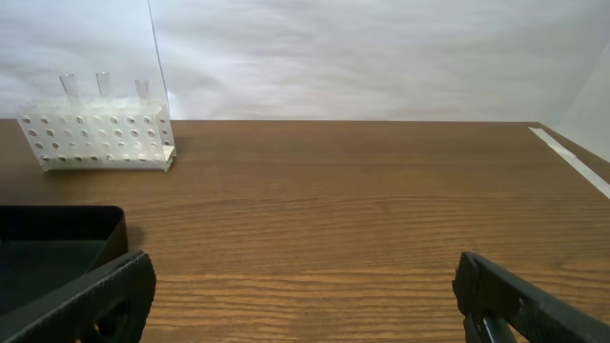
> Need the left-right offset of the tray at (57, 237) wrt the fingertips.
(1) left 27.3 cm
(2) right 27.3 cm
(1)
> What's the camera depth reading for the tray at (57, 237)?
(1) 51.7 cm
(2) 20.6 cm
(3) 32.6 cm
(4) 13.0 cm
(3)
